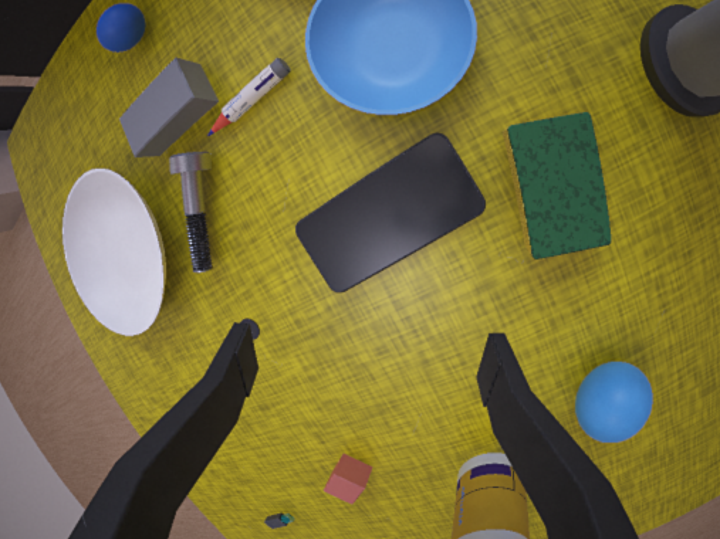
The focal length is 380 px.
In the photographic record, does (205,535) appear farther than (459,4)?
Yes

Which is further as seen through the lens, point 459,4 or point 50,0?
point 50,0

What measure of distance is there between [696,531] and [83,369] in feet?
12.039

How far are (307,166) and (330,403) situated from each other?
22.1cm

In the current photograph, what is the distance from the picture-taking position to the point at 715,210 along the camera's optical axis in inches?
8.32

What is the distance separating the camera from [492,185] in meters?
0.261

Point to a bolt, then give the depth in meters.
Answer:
(195, 204), 0.303 meters

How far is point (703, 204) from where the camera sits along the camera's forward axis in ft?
0.702

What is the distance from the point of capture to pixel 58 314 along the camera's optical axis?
179.4 cm

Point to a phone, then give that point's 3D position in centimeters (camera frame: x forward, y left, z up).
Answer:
[391, 213], at (27.9, -2.3, 4.2)

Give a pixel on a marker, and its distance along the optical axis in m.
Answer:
(252, 94), 0.274 m

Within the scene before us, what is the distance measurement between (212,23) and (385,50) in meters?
0.170

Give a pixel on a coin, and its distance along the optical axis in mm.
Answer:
(254, 326), 349 mm

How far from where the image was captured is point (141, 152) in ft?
0.971

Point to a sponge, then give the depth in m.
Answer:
(558, 185), 0.215 m

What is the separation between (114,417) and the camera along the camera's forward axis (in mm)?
1898

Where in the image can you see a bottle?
(489, 528)

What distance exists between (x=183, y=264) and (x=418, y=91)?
0.897ft

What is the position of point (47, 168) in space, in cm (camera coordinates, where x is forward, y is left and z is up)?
(39.0, 43.6, 13.6)

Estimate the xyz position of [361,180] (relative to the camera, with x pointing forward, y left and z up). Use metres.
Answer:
(0.278, -0.001, 0.066)

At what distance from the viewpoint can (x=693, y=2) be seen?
166 millimetres

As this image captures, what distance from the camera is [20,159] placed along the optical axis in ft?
1.341

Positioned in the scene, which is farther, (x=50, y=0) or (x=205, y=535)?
(x=205, y=535)
